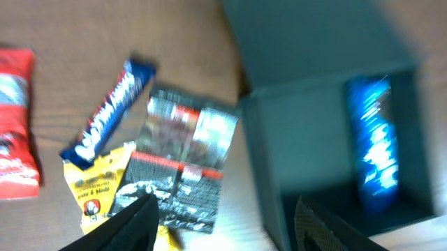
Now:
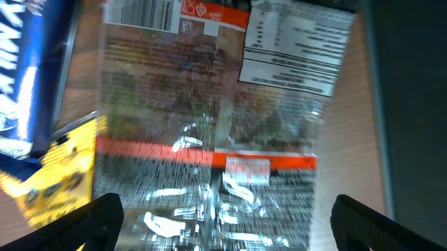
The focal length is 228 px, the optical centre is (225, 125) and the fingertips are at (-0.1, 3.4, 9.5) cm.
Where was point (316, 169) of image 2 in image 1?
[223, 177]
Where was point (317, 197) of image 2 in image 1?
[222, 190]
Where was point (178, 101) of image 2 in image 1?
[168, 142]
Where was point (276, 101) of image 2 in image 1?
[207, 148]
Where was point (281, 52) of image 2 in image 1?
[210, 129]
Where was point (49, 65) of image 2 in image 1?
[115, 124]
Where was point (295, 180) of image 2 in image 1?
[213, 180]
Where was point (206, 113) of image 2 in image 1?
[178, 147]
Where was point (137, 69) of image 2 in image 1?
[155, 128]
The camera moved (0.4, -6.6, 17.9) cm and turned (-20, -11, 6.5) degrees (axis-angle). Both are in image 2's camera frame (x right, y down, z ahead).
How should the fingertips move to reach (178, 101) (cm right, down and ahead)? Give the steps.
Match in image 1: (168, 142)
Lens distortion: small
Without the rotation = (168, 142) rotated by (20, 11, -6.5) degrees = (210, 65)
Disparity in y = 65 - 101 = -36 px
Pixels from centre = 65 - 125 = -60 px
Depth = (focal length * move down - pixels from centre * move ahead) / disparity = (228 * (-6.6) - (-60) * 17.9) / (-36) = (-1504.8 - (-1074)) / (-36) = -430.8 / (-36) = 12.0 cm
Right of the camera = (x - centre x) * depth / focal length = (178 - 225) * 12.0 / 228 = -2.5 cm
Down from the camera = (y - centre y) * depth / focal length = (101 - 125) * 12.0 / 228 = -1.3 cm
Offset = (right, down, depth) - fingertips = (-2.5, -1.3, 12.0) - (-0.1, 3.4, 9.5) = (-2.4, -4.7, 2.5) cm
Between the fingers? no
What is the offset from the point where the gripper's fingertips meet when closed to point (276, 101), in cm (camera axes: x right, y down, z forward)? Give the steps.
Match in image 1: (207, 148)
Lens distortion: small
Without the rotation = (207, 148) rotated by (20, 11, -6.5) degrees = (250, 66)
Disparity in y = 66 - 101 = -35 px
Pixels from centre = 66 - 125 = -59 px
Depth = (focal length * move down - pixels from centre * move ahead) / disparity = (228 * (-6.6) - (-59) * 17.9) / (-35) = (-1504.8 - (-1056.1)) / (-35) = -448.7 / (-35) = 12.8 cm
Right of the camera = (x - centre x) * depth / focal length = (276 - 225) * 12.8 / 228 = 2.9 cm
Down from the camera = (y - centre y) * depth / focal length = (101 - 125) * 12.8 / 228 = -1.3 cm
Offset = (right, down, depth) - fingertips = (2.9, -1.3, 12.8) - (-0.1, 3.4, 9.5) = (3.0, -4.7, 3.3) cm
Between the fingers? no
